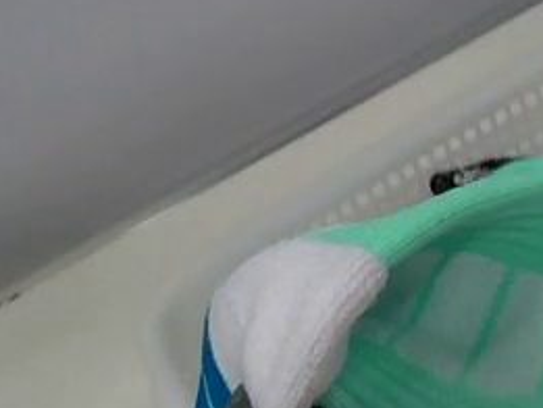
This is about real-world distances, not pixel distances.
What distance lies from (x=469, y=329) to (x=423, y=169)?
12.53 inches

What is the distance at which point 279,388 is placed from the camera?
119 mm

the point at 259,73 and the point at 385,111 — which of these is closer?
the point at 385,111

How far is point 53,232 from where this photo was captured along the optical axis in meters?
0.698

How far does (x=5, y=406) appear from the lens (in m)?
0.554

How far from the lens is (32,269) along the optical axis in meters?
0.708

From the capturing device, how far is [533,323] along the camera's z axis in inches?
6.19

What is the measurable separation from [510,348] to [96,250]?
0.541m

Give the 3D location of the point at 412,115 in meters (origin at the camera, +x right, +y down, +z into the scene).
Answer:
(0.107, -0.066, 0.624)

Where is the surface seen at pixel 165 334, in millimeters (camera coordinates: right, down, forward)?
(-55, 68, 424)

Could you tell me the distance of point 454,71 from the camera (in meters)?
0.643

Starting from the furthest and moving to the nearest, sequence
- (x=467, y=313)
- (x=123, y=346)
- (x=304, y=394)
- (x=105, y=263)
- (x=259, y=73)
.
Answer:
(x=259, y=73)
(x=105, y=263)
(x=123, y=346)
(x=467, y=313)
(x=304, y=394)

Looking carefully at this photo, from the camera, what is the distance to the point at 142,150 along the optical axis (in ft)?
2.252

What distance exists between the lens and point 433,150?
1.518ft

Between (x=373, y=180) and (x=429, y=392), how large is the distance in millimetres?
315

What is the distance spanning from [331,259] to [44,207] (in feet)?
1.919

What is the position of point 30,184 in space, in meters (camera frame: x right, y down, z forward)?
(-0.193, -0.015, 0.663)

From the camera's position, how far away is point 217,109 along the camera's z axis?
0.692 meters

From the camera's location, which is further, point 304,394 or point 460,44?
point 460,44

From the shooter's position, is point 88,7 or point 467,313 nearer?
point 467,313

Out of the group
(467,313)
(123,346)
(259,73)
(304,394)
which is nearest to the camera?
(304,394)

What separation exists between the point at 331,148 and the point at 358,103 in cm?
7.4
